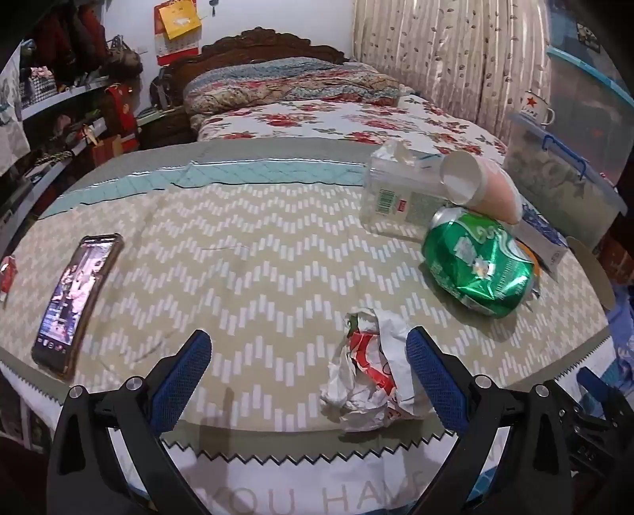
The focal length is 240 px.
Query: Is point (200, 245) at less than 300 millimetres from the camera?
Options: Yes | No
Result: Yes
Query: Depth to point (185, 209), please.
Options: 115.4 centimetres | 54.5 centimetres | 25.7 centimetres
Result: 25.7 centimetres
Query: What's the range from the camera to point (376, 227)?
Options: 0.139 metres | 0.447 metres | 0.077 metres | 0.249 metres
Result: 0.249 metres
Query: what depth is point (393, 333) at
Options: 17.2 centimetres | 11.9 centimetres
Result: 11.9 centimetres
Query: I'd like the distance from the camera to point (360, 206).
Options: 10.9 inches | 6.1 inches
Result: 10.9 inches
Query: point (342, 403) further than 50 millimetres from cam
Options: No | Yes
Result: Yes
